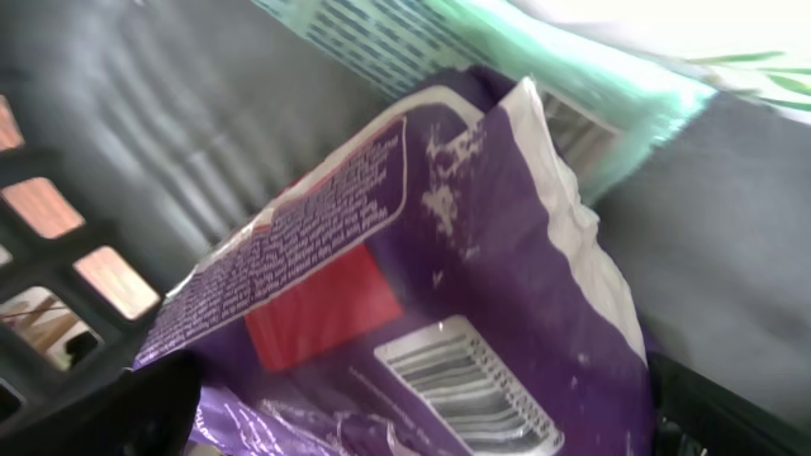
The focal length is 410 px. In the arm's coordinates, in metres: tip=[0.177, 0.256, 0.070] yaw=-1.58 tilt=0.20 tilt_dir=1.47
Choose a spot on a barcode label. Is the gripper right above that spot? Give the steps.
Barcode label: at (444, 361)
Going straight down, the gripper lands at: (403, 375)
Gap right in the image ≈ 0.011 m
Gap up in the image ≈ 0.022 m
Image right, in the arm's axes = (cos(yaw), sin(yaw)) = (cos(-1.58), sin(-1.58)) = (-0.009, -1.000)
Image up, in the arm's axes = (-sin(yaw), cos(yaw)) = (1.000, -0.009)
Move = gap right × image right + gap up × image up = 0.011 × (-0.009, -1.000) + 0.022 × (1.000, -0.009) = (0.022, -0.011) m
Target = tip + move = (0.177, 0.256) + (0.022, -0.011) = (0.199, 0.245) m
Distance to move = √(0.022² + (-0.011)²) = 0.025 m
Lined up (within 0.02 m)? 0.025 ≥ 0.02, so no
